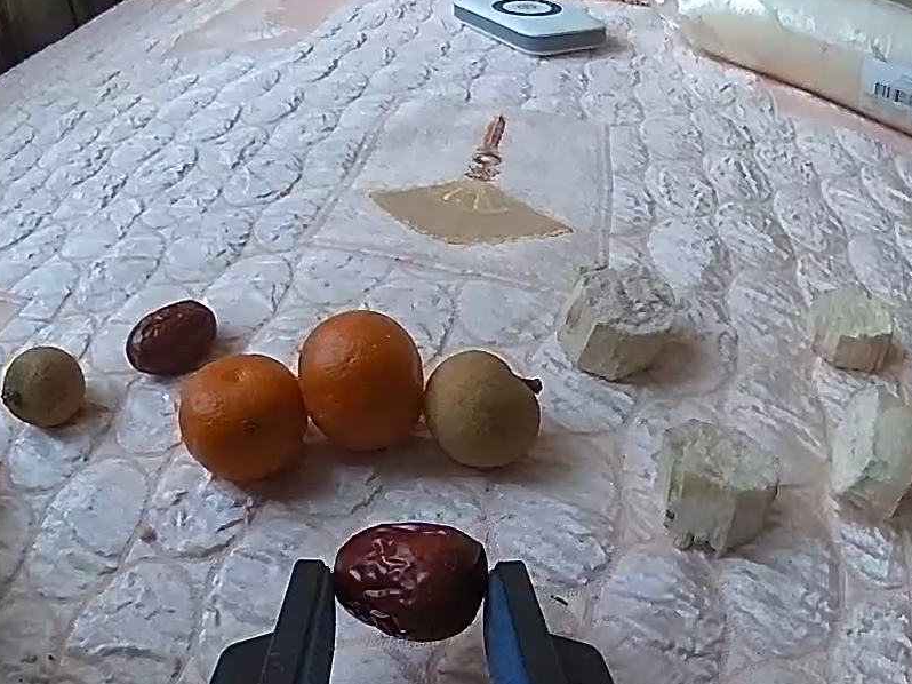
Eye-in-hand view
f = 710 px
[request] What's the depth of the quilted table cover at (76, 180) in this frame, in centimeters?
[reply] 30.0 centimeters
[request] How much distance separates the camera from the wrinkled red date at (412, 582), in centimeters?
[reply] 11.5 centimeters
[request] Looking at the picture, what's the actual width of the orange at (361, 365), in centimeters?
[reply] 2.9 centimeters
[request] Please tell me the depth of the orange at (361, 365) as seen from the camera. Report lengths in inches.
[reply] 6.4 inches
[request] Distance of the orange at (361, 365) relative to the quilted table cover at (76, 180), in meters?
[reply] 0.223 meters
